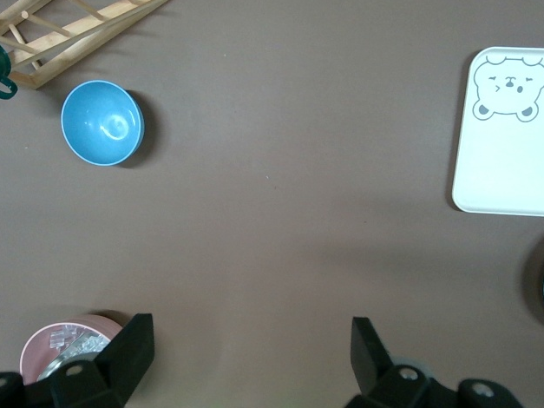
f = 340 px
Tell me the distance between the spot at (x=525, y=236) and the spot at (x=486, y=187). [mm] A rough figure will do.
around 115 mm
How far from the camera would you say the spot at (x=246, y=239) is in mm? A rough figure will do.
around 607 mm
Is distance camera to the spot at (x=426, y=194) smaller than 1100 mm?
yes
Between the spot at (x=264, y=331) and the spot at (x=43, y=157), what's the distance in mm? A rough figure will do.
around 513 mm
